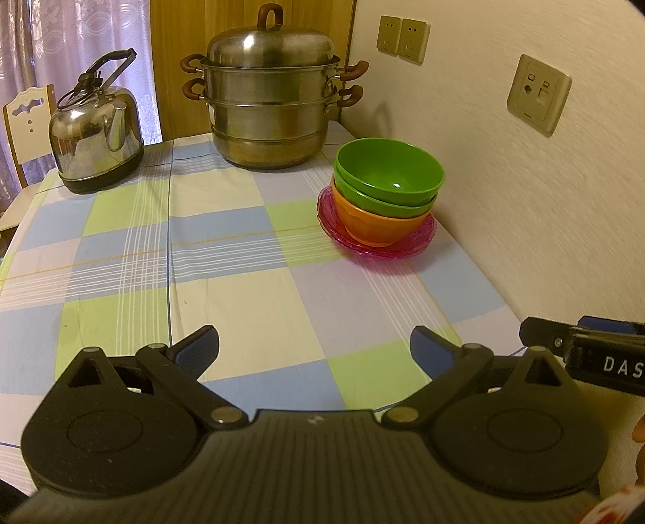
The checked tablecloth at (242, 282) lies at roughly 0.397 metres from the camera.
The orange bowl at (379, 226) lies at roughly 0.375 metres from the camera.
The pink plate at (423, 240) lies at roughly 0.421 metres from the camera.
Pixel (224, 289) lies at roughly 0.386 metres from the camera.
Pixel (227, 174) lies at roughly 0.585 metres from the camera.
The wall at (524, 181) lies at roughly 0.340 metres from the camera.
